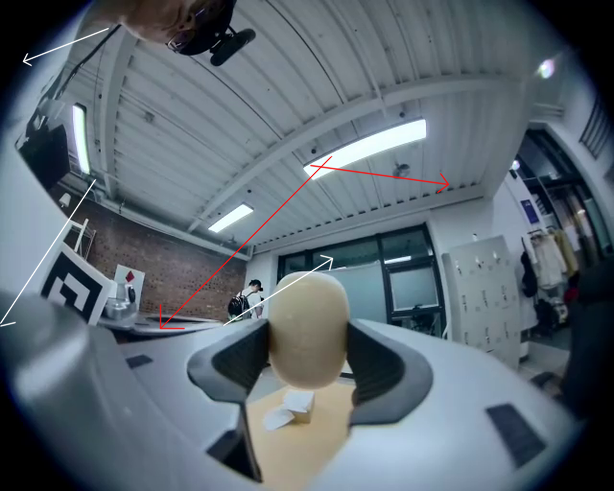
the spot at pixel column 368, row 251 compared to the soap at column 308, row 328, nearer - the soap at column 308, row 328
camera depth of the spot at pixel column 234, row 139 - 1.26 metres
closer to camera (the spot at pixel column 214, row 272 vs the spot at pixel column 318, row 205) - the spot at pixel column 318, row 205
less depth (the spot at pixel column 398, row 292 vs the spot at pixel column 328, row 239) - the spot at pixel column 398, row 292
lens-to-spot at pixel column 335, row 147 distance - 1.40 metres
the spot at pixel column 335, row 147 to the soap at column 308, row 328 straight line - 1.78 metres
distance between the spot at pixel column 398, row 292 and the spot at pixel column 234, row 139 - 3.18 metres
